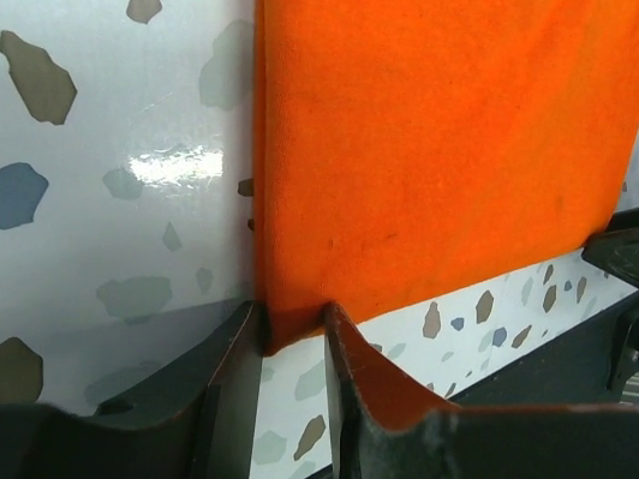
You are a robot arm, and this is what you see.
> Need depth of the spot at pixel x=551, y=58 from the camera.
approximately 181 mm
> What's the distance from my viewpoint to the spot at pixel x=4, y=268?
approximately 105 mm
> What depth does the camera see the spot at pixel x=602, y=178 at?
approximately 232 mm
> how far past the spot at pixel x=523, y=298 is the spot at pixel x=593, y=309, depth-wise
approximately 70 mm
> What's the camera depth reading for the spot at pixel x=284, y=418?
approximately 177 mm
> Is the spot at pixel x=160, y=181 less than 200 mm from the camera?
yes
